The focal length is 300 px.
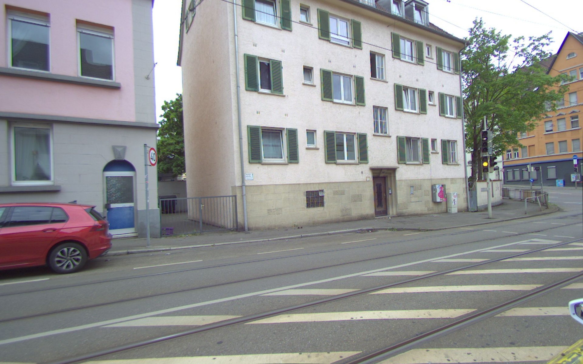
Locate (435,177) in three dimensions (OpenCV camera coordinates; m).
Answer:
(8.89, -0.43, 18.76)

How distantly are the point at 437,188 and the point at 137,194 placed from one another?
1629 cm

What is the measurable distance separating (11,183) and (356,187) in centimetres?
1324

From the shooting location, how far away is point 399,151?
673 inches

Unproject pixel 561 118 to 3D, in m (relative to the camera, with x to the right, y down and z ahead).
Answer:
(40.44, -9.58, 45.10)

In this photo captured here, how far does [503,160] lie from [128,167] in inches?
2452

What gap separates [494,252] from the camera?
7.03 meters

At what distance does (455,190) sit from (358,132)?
8981 mm

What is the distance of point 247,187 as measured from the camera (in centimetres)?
1234

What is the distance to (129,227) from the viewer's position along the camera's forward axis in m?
10.3

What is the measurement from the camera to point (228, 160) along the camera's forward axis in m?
12.5

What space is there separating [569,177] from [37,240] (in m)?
60.2

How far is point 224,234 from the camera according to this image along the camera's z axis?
10516 millimetres

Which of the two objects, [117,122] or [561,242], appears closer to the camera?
[561,242]

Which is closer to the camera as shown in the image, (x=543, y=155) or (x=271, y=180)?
(x=271, y=180)

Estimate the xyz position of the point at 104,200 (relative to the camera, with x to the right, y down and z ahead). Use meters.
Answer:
(-6.30, 0.52, 9.94)

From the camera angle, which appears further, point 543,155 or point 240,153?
point 543,155

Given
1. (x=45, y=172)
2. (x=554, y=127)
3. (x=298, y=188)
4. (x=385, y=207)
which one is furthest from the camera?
(x=554, y=127)

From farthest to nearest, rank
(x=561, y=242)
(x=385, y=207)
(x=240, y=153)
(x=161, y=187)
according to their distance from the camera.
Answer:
(x=161, y=187)
(x=385, y=207)
(x=240, y=153)
(x=561, y=242)

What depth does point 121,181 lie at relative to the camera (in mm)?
10233

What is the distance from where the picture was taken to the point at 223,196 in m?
13.3

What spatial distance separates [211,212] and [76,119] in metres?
7.18

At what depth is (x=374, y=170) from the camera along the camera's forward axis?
16491 mm
